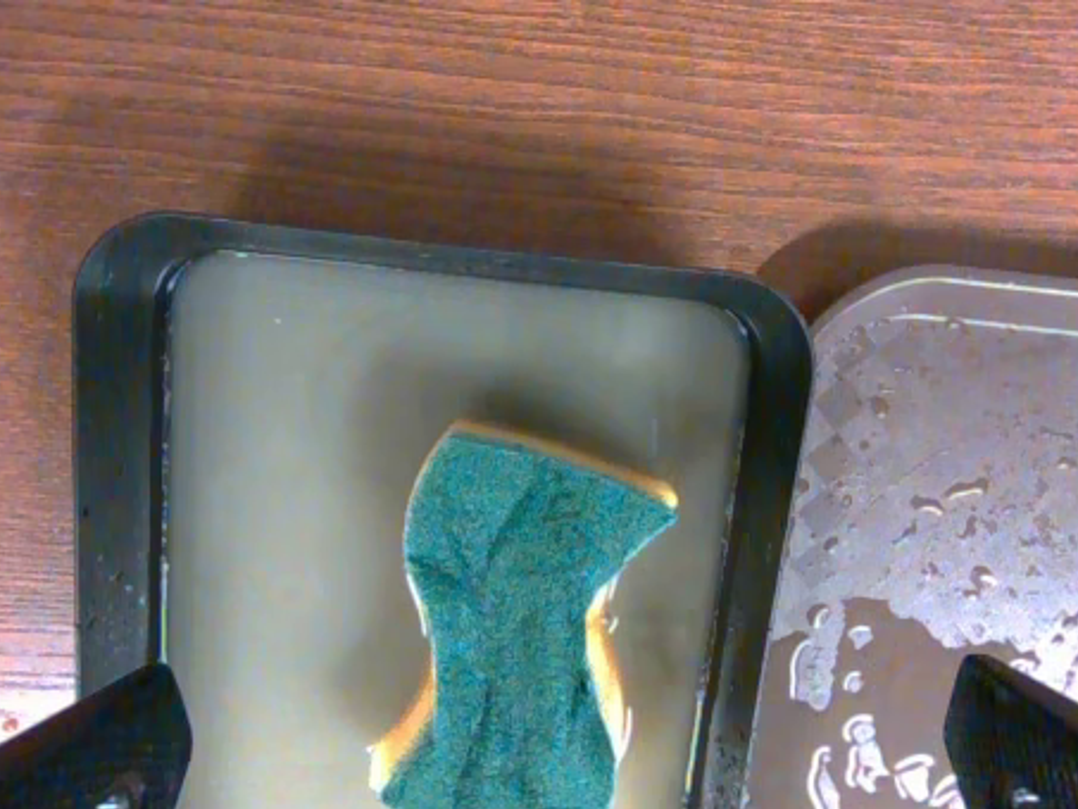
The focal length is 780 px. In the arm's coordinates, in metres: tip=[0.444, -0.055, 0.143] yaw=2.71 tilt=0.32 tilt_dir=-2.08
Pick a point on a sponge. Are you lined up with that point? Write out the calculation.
Sponge: at (531, 519)
Where the gripper would land: (559, 492)
Error right in the picture ≈ -0.007 m
Error up in the picture ≈ -0.008 m
Picture right, in the arm's axes = (cos(yaw), sin(yaw)) = (cos(2.71), sin(2.71)) = (-0.908, 0.418)
Picture up, in the arm's axes = (-sin(yaw), cos(yaw)) = (-0.418, -0.908)
Move = error right * picture right + error up * picture up = -0.007 * (-0.908, 0.418) + (-0.008) * (-0.418, -0.908) = (0.010, 0.004) m
Target = tip + move = (0.444, -0.055) + (0.010, 0.004) = (0.454, -0.051) m
Length of the move = sqrt(0.010^2 + 0.004^2) = 0.011 m
Lined up (within 0.02 m)? 0.011 < 0.02, so yes
